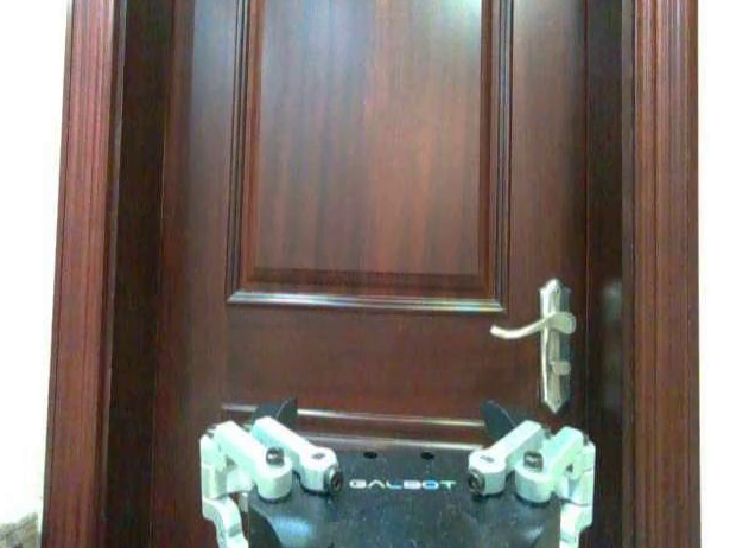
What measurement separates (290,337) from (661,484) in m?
0.507

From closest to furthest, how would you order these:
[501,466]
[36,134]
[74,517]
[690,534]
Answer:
[501,466], [690,534], [74,517], [36,134]

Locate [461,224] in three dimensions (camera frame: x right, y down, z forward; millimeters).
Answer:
(149, -57, 591)

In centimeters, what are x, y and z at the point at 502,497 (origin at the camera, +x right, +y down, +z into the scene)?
(4.4, 5.3, 12.1)

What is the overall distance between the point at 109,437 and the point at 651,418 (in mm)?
699

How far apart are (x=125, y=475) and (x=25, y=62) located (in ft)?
1.563

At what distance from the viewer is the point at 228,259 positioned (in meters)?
0.628

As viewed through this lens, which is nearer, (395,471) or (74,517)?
(395,471)

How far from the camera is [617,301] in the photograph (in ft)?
1.608

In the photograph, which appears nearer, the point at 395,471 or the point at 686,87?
the point at 395,471

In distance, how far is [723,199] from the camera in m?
0.458

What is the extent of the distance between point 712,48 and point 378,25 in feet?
1.452

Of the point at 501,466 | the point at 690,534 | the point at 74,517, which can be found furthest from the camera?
the point at 74,517

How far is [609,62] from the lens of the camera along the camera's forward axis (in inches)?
20.44

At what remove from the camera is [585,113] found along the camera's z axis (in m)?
0.573

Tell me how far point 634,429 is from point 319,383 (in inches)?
16.63

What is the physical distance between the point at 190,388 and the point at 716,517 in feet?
2.372

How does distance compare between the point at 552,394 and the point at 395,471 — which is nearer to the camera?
the point at 395,471

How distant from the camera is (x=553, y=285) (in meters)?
0.562

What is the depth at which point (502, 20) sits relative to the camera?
0.595 metres

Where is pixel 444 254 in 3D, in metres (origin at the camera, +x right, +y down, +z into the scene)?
(0.124, -0.023, 0.592)

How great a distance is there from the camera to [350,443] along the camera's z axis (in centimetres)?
59.3

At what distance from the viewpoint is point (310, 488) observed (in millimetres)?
129
